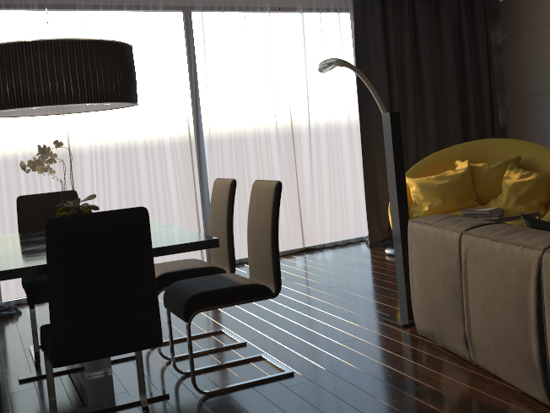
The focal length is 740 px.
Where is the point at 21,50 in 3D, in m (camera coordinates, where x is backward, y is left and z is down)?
(-3.38, 1.13, -0.70)

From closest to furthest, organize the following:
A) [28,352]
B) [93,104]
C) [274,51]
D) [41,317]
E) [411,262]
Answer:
[93,104]
[411,262]
[28,352]
[41,317]
[274,51]

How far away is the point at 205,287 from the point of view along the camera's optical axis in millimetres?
3657

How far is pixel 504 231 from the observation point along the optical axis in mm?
3235

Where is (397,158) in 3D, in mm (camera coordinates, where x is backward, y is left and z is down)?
(-4406, -737, -288)

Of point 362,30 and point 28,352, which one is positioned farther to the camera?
point 362,30

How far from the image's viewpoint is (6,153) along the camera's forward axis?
6302mm

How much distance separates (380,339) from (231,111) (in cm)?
358

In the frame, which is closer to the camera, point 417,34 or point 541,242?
point 541,242

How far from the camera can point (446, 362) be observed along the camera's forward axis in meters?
3.66

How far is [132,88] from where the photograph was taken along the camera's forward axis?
3.73 metres

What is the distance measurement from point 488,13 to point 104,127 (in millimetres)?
4410

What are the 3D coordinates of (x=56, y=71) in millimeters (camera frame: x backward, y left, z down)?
(-3409, 988, -614)

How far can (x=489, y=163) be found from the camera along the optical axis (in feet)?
20.2

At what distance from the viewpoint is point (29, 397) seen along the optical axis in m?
3.88

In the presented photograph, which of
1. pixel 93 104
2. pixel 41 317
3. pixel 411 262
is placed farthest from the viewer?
pixel 41 317

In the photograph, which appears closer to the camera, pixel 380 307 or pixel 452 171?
pixel 380 307

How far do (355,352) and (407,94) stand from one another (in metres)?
4.29

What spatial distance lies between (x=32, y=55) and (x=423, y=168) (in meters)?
3.97

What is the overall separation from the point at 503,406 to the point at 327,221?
15.5ft

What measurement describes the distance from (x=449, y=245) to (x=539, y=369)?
2.85ft

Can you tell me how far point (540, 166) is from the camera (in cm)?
605

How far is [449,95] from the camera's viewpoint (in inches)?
312
